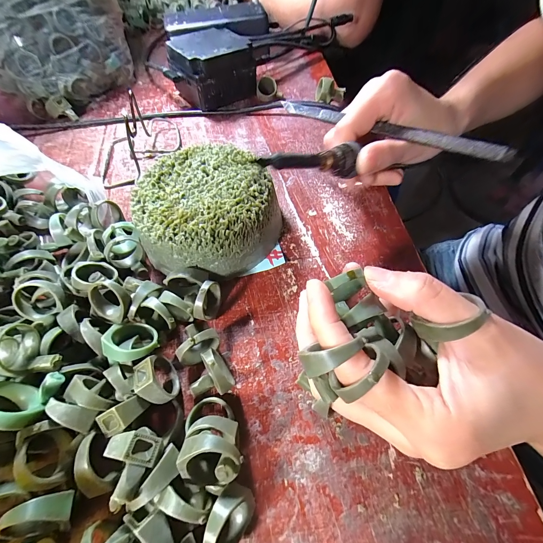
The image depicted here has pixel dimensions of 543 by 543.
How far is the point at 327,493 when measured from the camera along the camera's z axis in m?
0.135

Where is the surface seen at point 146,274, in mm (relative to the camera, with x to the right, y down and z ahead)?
(-95, 2, 206)

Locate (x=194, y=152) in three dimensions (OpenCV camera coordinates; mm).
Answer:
(-60, -92, 209)

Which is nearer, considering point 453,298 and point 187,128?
point 453,298

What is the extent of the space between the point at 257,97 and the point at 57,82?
0.737 ft

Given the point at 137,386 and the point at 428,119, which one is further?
the point at 428,119

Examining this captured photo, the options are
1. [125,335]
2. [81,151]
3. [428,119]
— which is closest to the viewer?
[125,335]

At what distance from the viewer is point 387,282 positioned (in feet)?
0.400

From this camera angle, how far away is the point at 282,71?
1.207 feet

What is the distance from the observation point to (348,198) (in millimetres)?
239

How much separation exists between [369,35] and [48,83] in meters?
0.434

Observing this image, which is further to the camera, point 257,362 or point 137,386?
point 257,362

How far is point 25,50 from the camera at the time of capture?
280mm

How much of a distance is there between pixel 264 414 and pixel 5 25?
42.5cm

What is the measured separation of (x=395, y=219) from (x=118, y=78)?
1.237ft

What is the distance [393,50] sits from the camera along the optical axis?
448 millimetres

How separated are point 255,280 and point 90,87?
0.331 m

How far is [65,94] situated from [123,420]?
36.9cm

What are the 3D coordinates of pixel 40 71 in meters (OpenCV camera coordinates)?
(-0.252, -0.217, 0.294)

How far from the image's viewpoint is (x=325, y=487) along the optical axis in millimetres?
137

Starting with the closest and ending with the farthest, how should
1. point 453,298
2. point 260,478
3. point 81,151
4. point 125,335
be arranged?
1. point 453,298
2. point 260,478
3. point 125,335
4. point 81,151

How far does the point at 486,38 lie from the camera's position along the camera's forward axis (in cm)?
50.9

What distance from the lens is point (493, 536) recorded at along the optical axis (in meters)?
0.124
